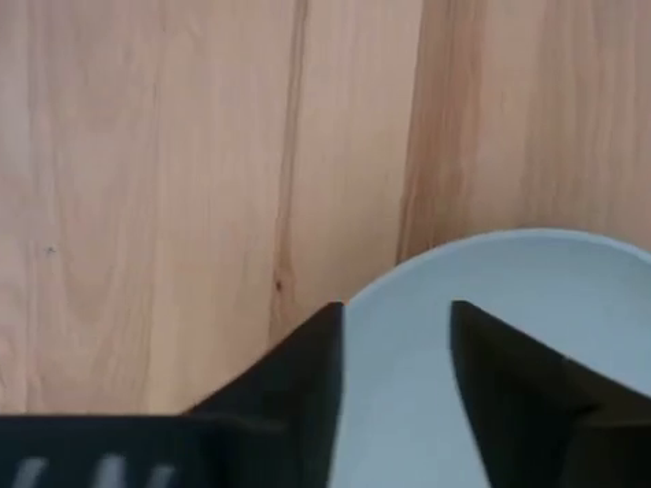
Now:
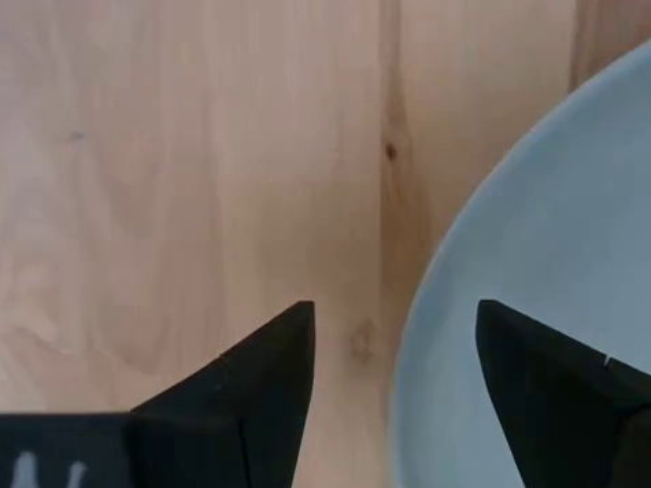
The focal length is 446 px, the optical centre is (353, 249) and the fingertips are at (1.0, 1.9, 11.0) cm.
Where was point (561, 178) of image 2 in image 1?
[385, 319]
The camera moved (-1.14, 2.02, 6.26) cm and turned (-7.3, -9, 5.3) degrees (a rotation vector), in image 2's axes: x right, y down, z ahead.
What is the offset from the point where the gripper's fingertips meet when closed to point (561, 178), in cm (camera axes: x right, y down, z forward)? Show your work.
Match in image 1: (385, 319)
Lens distortion: small
With the camera's turn undone = (385, 319) rotated by (7.3, 9, -5.3) degrees = (460, 256)
Disparity in x = 460 − 561 = -101 px
Pixels from centre = 460 − 353 = 107 px
Depth = (focal length × move right − pixels from centre × move ahead) ÷ disparity = (446 × (-1.14) − 107 × 6.26) ÷ (-101) = (-508.44 − 669.82) ÷ (-101) = -1178.26 ÷ (-101) = 11.7 cm
Right of the camera = (x − centre x) × depth ÷ focal length = (561 − 353) × 11.7 ÷ 446 = 5.5 cm
Down from the camera = (y − centre y) × depth ÷ focal length = (178 − 249) × 11.7 ÷ 446 = -1.9 cm
Offset = (right, down, depth) − fingertips = (5.5, -1.9, 11.7) − (1.0, 1.9, 11.0) = (4.5, -3.8, 0.7) cm
Between the fingers? no
